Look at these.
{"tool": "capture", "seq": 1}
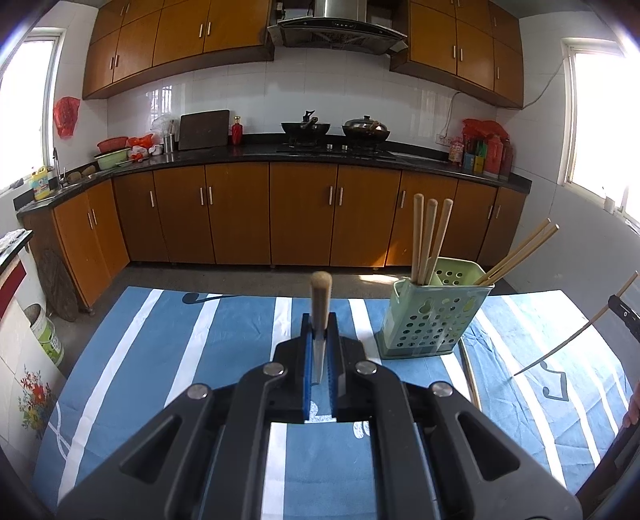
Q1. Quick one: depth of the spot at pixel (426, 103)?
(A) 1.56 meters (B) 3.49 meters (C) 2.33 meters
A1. (A) 1.56 meters

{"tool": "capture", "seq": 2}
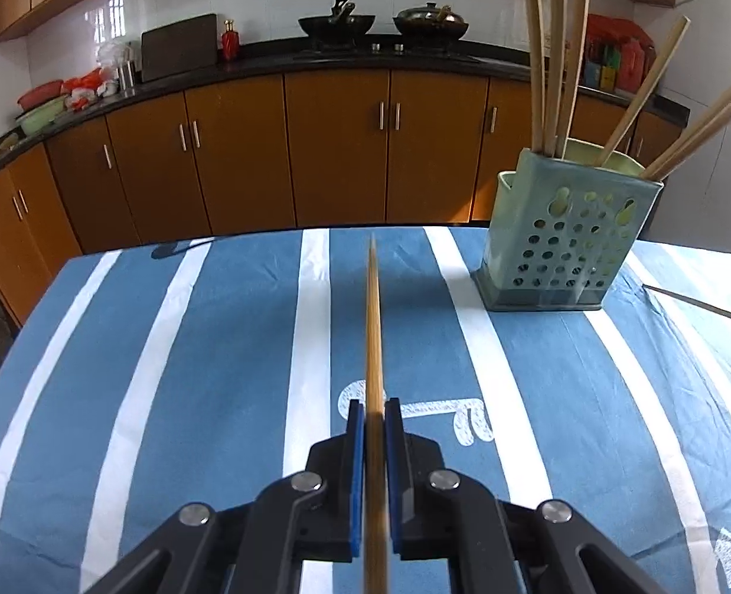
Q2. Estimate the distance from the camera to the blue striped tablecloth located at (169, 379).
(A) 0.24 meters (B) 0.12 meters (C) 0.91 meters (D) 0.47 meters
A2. (A) 0.24 meters

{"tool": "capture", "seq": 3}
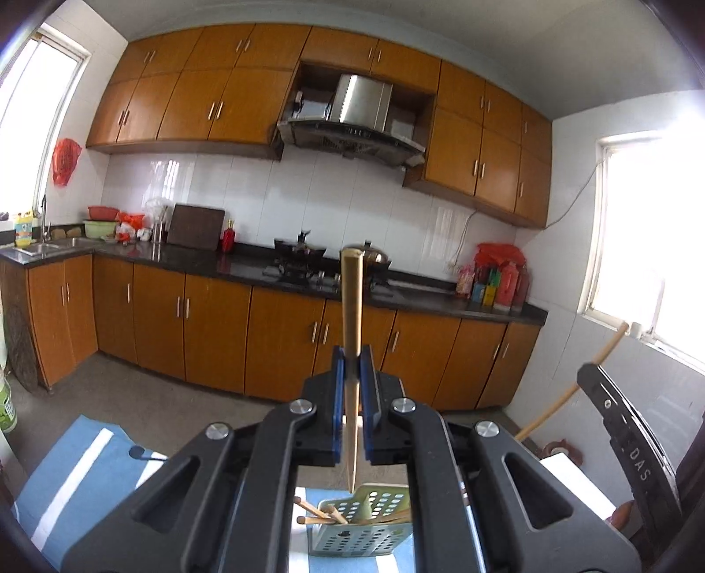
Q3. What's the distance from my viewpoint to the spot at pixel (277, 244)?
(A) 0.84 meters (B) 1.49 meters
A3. (B) 1.49 meters

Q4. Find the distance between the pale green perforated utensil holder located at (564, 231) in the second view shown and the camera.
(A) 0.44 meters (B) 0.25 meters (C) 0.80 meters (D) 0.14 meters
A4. (B) 0.25 meters

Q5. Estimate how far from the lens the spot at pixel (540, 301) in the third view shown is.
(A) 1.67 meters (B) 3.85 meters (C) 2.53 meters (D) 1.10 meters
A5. (A) 1.67 meters

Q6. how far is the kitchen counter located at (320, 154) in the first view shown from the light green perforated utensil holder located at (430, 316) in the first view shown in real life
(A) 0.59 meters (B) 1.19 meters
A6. (B) 1.19 meters

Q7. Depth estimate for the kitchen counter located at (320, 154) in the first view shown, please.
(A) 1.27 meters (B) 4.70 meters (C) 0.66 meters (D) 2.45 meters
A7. (A) 1.27 meters

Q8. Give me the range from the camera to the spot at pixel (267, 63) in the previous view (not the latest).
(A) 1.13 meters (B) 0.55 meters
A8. (A) 1.13 meters

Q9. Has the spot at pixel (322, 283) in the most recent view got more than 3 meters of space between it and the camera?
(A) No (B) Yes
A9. (A) No

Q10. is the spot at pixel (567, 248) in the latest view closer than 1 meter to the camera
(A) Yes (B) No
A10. (B) No

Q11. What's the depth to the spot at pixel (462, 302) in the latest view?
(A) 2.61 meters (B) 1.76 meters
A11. (B) 1.76 meters

